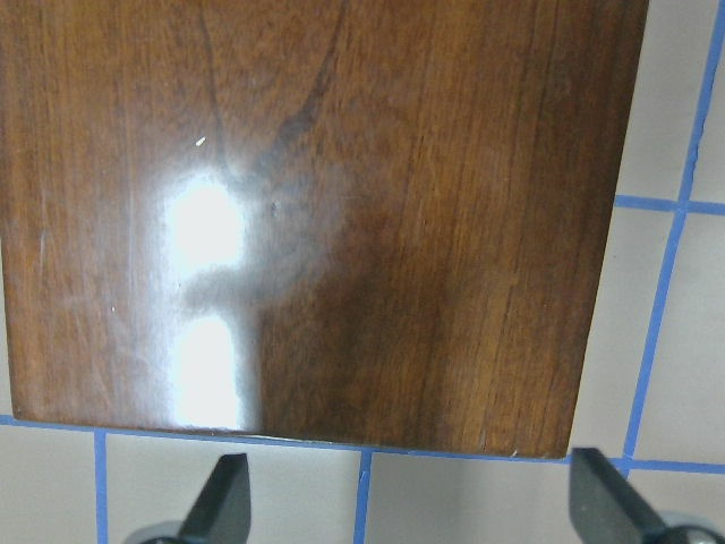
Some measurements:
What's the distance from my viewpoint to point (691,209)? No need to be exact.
Roughly 45 centimeters.
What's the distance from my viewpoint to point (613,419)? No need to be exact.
Roughly 51 centimeters.
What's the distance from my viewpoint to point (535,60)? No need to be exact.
Roughly 21 centimeters.
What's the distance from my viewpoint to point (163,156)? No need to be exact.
Roughly 22 centimeters.
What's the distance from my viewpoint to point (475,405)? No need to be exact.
Roughly 25 centimeters.
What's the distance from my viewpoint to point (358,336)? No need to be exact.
Roughly 24 centimeters.
